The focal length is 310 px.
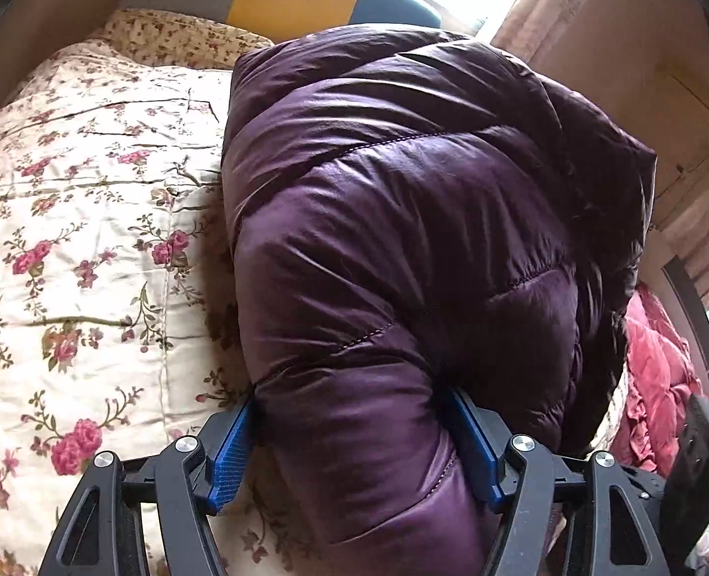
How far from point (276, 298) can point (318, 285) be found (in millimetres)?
14

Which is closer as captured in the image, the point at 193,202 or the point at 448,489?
the point at 448,489

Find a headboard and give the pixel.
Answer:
[283, 1]

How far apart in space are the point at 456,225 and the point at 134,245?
162 millimetres

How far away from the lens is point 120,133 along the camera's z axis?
0.605 ft

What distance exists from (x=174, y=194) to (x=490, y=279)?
0.632ft

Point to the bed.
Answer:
[81, 253]

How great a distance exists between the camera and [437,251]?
9.6cm

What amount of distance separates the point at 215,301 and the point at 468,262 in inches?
4.72

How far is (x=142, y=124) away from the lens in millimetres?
203

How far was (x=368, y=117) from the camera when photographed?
10.1 centimetres

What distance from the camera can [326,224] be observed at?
90 millimetres

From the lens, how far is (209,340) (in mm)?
132

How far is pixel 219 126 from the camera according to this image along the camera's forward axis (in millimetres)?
247

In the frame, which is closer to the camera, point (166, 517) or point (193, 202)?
point (166, 517)

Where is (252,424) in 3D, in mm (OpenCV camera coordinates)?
(-36, 47, 96)

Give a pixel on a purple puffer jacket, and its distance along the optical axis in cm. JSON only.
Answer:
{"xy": [403, 234], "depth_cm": 9.3}

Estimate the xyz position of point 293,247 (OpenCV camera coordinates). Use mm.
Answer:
(-18, -12, 89)

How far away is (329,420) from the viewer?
0.08 m

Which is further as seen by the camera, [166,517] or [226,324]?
[226,324]
